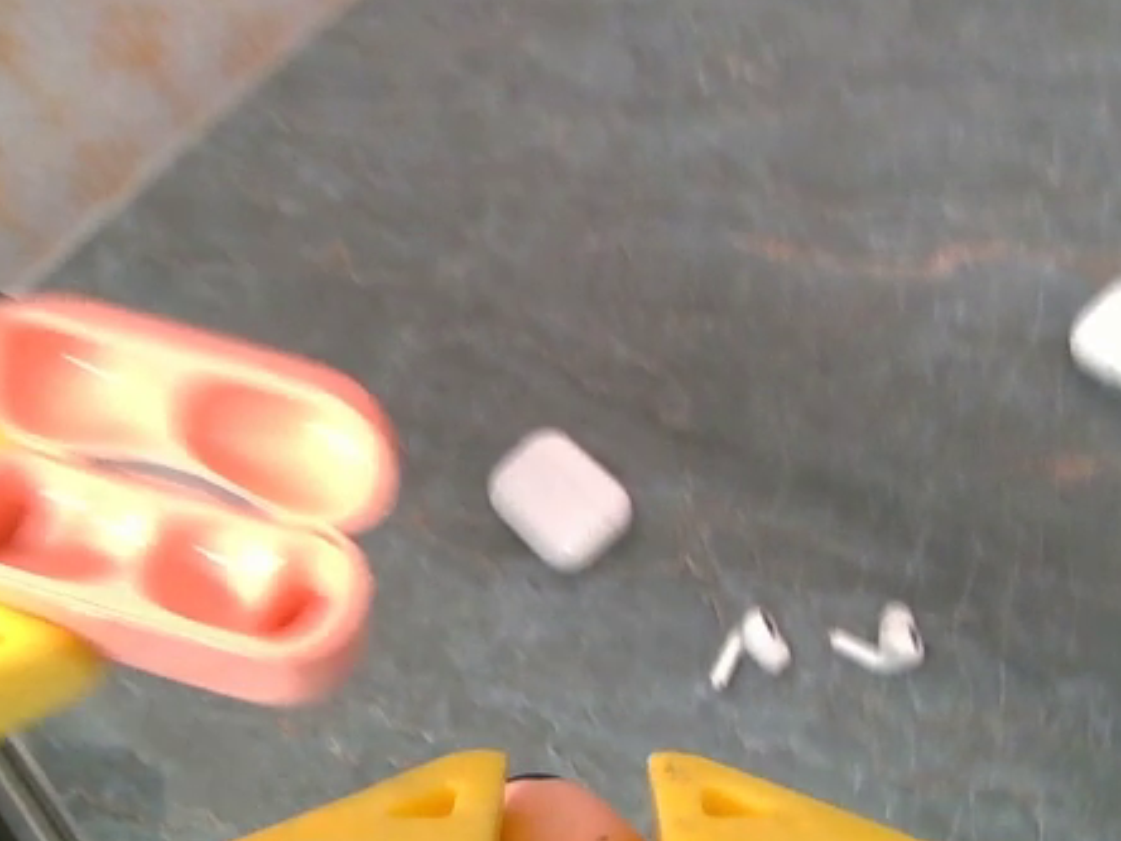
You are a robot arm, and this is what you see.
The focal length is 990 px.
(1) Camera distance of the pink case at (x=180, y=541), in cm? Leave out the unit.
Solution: 13.4
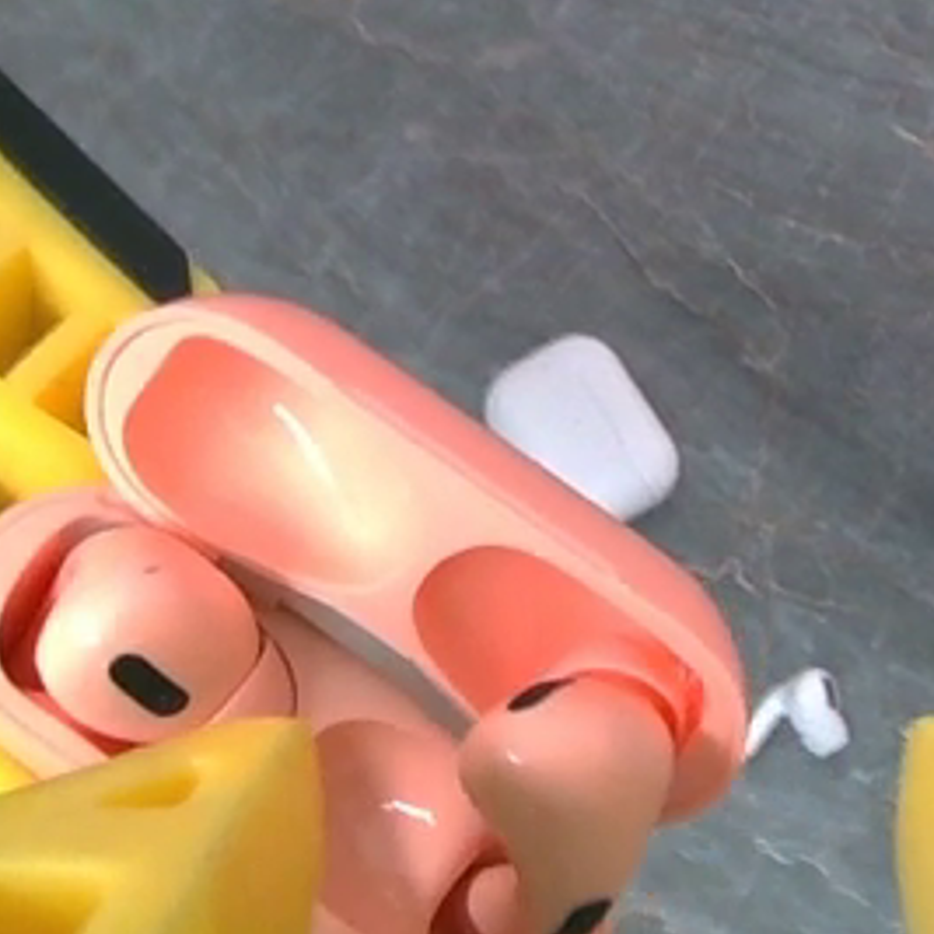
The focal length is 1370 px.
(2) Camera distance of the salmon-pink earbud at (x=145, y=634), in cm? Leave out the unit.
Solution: 10.3
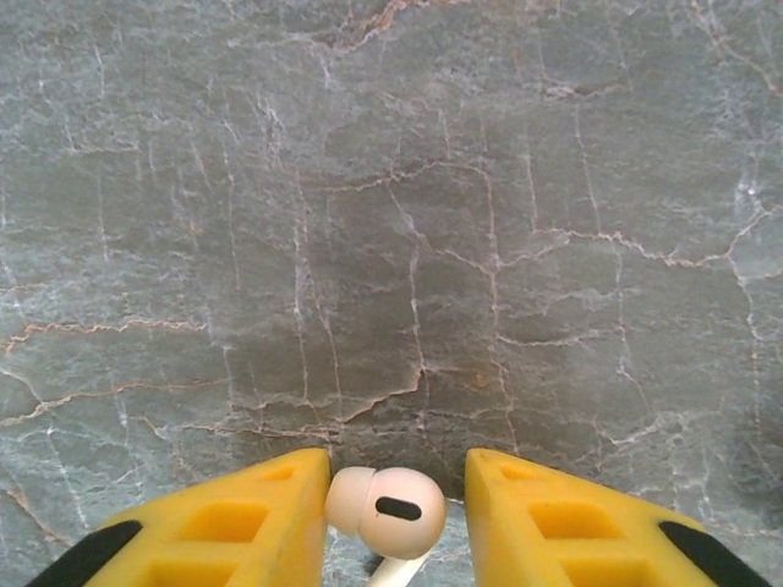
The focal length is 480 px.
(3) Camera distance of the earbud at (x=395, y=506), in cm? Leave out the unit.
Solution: 8.2
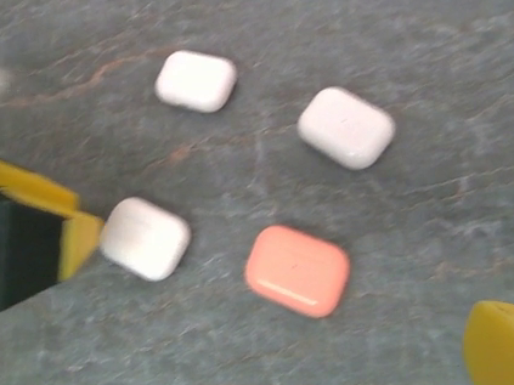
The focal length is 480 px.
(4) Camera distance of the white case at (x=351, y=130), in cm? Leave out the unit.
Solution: 31.2
